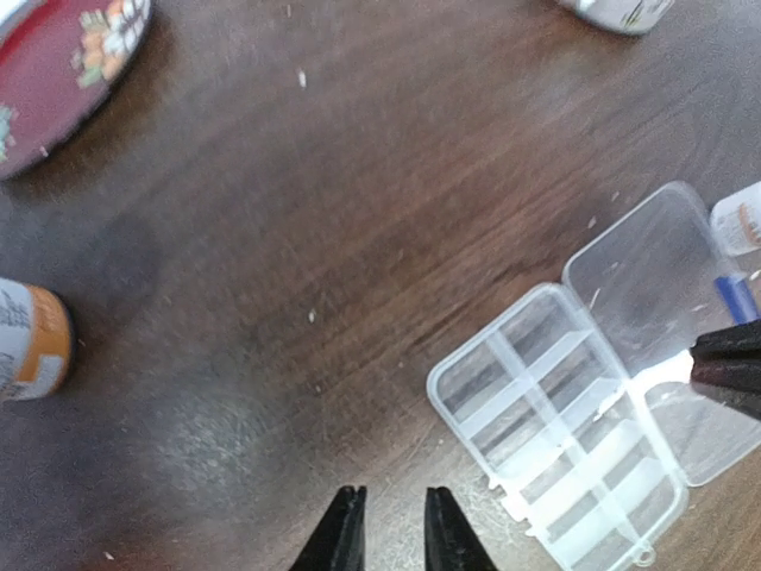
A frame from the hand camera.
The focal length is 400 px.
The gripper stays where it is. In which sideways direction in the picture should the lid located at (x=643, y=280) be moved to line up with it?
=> left
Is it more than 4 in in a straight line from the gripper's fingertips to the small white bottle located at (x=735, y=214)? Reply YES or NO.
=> YES
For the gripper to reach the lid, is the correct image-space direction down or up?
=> up
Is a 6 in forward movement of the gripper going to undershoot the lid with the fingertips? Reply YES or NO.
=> NO
